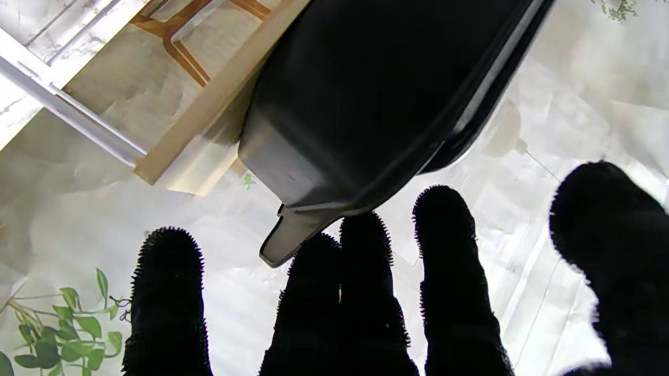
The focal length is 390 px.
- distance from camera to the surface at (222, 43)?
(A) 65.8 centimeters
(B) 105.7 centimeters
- (A)
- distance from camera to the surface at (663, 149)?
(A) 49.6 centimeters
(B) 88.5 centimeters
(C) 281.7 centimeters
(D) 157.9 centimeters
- (B)
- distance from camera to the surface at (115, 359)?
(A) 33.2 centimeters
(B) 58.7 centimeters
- (B)
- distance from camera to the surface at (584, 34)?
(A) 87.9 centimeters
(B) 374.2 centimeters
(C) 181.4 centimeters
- (A)
